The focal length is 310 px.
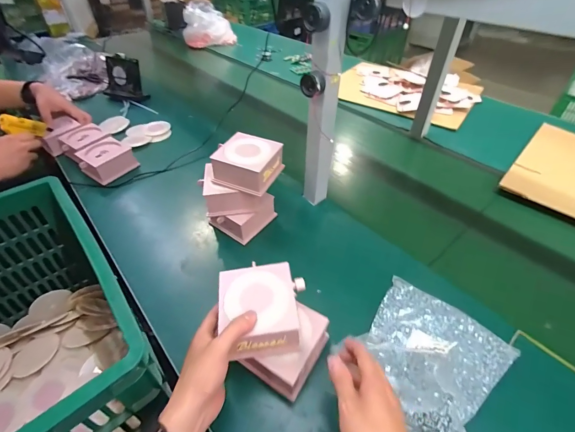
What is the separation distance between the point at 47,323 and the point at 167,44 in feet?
5.08

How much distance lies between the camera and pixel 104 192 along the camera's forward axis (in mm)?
767

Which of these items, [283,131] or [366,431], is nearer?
[366,431]

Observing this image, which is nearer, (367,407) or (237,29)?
(367,407)

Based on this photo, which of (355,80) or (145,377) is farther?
(355,80)

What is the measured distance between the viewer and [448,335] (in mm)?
461

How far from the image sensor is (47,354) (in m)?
0.61

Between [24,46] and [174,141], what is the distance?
1.355ft

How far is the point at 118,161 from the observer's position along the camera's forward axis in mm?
765

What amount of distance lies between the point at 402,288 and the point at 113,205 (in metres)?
0.67

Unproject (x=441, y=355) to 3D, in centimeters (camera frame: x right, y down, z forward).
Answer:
(21.0, 19.0, 44.8)

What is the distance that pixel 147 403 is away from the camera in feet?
1.26

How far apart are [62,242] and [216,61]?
1.25 meters

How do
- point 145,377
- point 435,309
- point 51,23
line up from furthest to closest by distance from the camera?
point 51,23
point 435,309
point 145,377

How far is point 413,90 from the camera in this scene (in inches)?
42.03

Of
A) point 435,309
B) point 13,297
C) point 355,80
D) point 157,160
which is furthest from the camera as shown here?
point 355,80

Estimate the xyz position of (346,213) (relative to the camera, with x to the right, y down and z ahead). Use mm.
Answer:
(133, -9, 714)

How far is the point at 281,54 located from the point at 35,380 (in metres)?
1.47

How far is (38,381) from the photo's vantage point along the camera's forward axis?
0.57m

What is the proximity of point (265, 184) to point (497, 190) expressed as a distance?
1.887 ft

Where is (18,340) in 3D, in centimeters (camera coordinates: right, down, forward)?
(-55.4, 25.3, 63.7)

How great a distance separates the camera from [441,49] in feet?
2.50

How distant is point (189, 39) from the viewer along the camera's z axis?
1568 mm
